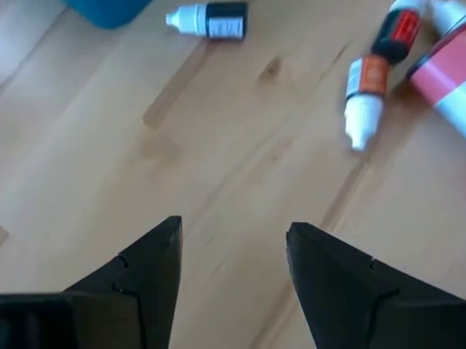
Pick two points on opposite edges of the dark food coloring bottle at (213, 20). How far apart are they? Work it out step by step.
Physical span ≈ 4.8 cm
Edge pixels: (166, 20), (247, 20)
Apparent span = 247 - 166 = 81 px
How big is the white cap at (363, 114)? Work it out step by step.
Physical span ≈ 2.7 cm
Edge pixels: (363, 95), (363, 148)
Apparent span = 148 - 95 = 53 px
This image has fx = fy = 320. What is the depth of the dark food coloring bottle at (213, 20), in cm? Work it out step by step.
Depth = focal length × physical span / apparent span = 320 × 4.8 / 81 = 19.0 cm
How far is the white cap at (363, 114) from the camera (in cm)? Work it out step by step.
Depth = focal length × physical span / apparent span = 320 × 2.7 / 53 = 16.3 cm
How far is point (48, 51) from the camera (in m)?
0.204
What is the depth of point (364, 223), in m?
0.160
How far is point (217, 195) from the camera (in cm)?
17.1
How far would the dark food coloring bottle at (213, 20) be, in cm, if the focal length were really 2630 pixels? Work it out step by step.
Depth = focal length × physical span / apparent span = 2630 × 4.8 / 81 = 155.9 cm
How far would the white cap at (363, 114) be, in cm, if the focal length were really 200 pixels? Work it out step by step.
Depth = focal length × physical span / apparent span = 200 × 2.7 / 53 = 10.2 cm
